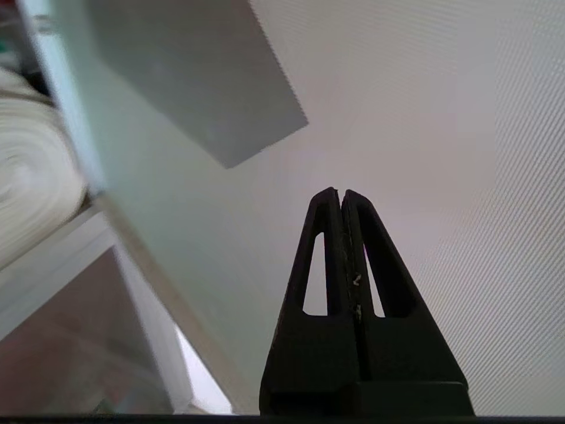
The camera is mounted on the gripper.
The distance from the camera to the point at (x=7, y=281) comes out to 50.0 centimetres.
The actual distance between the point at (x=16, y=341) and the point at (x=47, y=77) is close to 35.2 centimetres.
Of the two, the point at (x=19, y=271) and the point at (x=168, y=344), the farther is the point at (x=168, y=344).
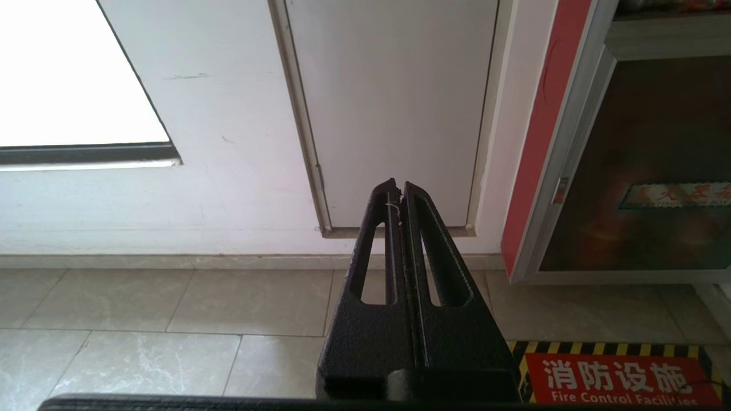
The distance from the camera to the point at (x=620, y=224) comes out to 103.4 centimetres.
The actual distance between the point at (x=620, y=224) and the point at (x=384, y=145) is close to 71.2 centimetres.
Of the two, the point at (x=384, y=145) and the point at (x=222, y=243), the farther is the point at (x=222, y=243).
